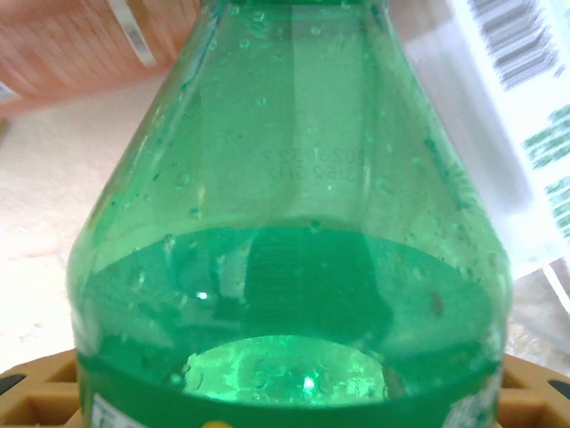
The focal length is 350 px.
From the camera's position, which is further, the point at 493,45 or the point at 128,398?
the point at 493,45

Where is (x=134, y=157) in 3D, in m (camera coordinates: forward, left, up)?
(0.126, 0.054, 0.020)

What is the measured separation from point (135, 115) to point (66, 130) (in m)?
0.026

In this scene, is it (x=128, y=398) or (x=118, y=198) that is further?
(x=118, y=198)

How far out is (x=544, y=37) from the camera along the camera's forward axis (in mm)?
80

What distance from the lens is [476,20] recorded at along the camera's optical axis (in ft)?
0.263

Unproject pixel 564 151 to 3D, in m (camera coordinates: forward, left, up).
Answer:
(0.083, -0.067, 0.014)

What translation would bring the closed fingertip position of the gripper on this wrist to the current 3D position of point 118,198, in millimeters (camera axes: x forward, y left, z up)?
(32, 60, 39)

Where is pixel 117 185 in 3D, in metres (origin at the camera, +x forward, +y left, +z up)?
(0.127, 0.060, 0.009)

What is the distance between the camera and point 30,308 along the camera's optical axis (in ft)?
0.438

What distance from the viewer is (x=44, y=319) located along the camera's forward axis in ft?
0.439

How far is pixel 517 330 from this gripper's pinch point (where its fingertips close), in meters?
0.094

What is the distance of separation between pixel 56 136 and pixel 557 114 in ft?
0.505

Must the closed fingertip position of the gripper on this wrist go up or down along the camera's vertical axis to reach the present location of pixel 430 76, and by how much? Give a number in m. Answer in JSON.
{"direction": "up", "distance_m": 0.082}

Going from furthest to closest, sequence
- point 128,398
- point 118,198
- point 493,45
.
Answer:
1. point 118,198
2. point 493,45
3. point 128,398

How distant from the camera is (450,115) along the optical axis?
4.88 inches

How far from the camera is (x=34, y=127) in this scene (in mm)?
127

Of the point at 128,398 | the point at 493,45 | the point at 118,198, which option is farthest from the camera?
the point at 118,198

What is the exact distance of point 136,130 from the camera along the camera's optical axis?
0.127 m

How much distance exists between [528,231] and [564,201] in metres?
0.048

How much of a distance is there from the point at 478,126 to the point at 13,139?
0.168 metres

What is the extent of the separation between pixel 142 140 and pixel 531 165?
0.392ft

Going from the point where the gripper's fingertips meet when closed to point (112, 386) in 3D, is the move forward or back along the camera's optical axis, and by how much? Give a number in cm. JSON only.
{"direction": "back", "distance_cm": 3.3}

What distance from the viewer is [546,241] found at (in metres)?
0.085

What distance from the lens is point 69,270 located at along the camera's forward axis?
0.131 metres

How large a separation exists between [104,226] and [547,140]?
135mm

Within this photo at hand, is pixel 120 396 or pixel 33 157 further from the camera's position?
pixel 33 157
